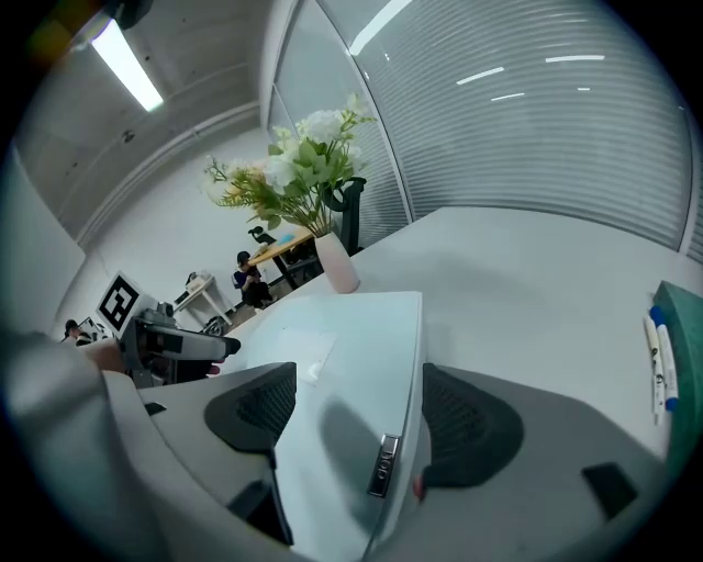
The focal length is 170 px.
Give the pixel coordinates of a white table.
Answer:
(526, 273)

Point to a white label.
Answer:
(307, 355)

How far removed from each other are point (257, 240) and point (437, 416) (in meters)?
2.983

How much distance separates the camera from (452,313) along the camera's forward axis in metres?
0.211

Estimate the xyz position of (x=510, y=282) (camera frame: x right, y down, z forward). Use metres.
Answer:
(0.245, -0.003, 0.206)

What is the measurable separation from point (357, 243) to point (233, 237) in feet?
9.098

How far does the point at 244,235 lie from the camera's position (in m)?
2.459

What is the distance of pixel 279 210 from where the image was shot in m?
0.250

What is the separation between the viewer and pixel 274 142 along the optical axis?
1971 millimetres

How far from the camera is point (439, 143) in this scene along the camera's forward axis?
0.490 meters

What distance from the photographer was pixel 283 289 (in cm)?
276.1

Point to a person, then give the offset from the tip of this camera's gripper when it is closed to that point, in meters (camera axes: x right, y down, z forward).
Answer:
(249, 282), offset (-1.323, -0.073, 1.826)

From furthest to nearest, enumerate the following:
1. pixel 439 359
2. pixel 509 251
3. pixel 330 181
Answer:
pixel 509 251 > pixel 330 181 > pixel 439 359

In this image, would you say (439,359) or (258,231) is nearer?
(439,359)

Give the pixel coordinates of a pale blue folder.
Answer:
[328, 363]

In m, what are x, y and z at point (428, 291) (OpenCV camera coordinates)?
(0.125, 0.012, 0.265)

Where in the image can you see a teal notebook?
[683, 329]

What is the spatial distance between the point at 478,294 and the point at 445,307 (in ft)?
0.189

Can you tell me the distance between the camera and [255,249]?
2615mm

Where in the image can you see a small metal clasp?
(380, 467)

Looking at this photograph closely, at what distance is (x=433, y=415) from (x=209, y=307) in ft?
11.375

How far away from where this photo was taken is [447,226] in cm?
45.6

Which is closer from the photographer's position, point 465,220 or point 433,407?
point 433,407
